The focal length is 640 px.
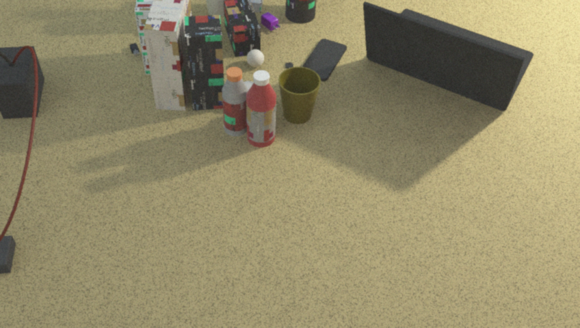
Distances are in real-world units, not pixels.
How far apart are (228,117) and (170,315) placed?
426 millimetres

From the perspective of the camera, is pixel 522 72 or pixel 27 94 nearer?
pixel 27 94

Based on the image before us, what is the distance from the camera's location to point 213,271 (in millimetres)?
1118

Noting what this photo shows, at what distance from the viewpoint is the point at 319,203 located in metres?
1.226

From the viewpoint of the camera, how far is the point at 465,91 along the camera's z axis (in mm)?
1421

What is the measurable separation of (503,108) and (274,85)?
19.95 inches

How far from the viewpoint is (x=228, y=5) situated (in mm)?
1509

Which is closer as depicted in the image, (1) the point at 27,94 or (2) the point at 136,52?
(1) the point at 27,94

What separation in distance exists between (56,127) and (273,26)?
564 millimetres

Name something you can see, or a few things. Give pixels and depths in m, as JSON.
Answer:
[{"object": "box", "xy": [168, 52], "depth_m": 1.261}, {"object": "cup", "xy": [298, 83], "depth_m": 1.366}, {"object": "phone", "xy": [325, 58], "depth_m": 1.501}, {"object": "bottle", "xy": [234, 103], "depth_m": 1.264}]

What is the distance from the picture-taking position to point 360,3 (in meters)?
1.668

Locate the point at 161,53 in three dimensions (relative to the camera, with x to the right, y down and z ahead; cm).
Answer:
(-25.4, -21.8, 126.3)

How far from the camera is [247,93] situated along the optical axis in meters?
1.245

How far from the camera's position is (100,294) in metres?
1.081

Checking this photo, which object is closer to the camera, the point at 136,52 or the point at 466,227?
the point at 466,227

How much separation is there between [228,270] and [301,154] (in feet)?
1.007

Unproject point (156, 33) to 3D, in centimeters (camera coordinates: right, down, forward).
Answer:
(-25.5, -25.0, 122.7)

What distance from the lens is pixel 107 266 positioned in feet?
3.666
